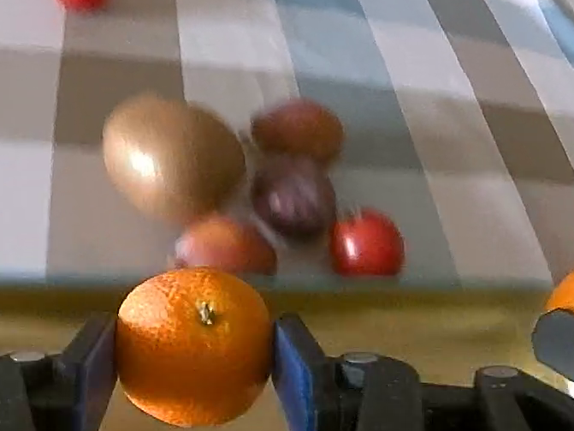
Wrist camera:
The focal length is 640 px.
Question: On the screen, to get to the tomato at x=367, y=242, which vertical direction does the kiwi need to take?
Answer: Down

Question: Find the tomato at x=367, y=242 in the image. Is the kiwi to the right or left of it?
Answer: Left

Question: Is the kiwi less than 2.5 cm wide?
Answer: No

